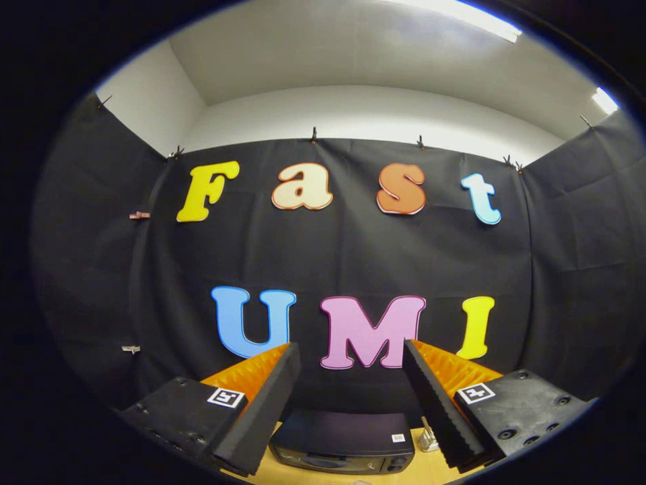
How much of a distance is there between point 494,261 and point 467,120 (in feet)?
4.952

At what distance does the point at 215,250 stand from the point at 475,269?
3.161 ft

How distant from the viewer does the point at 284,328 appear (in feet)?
2.165

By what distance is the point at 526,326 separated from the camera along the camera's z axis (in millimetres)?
530

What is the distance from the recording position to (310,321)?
2.156ft

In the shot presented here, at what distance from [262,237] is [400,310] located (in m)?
0.543

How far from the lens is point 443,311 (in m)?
0.614

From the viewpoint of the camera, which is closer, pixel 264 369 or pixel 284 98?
pixel 264 369

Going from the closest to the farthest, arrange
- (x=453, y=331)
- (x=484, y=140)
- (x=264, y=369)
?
(x=264, y=369) < (x=453, y=331) < (x=484, y=140)

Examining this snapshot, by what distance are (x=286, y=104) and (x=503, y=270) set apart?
196.3cm

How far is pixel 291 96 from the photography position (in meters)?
1.468

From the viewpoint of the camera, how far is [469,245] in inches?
26.09

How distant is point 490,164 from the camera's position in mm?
732

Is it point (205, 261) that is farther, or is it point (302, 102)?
point (302, 102)

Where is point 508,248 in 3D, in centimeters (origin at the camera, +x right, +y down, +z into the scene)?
(74.0, 2.4, 63.6)

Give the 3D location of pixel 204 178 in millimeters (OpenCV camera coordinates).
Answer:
(-537, -318, 816)

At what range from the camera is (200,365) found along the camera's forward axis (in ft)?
2.109

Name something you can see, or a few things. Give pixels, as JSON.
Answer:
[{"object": "small white sticker", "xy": [398, 438]}, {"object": "desk", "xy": [427, 468]}, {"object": "toaster oven", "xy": [342, 441]}]
